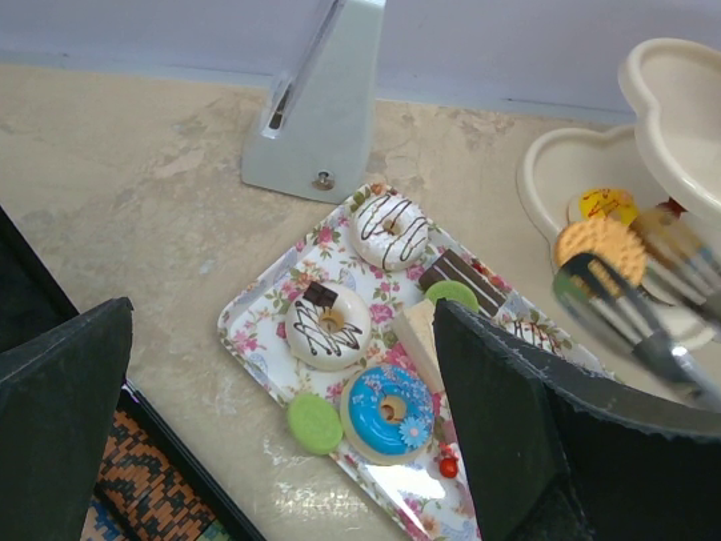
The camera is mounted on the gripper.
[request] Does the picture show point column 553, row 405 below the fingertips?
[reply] yes
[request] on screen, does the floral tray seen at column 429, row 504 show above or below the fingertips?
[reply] below
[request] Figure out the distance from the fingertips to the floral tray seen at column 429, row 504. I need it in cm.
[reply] 29.8
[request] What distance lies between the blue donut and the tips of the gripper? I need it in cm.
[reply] 24.9
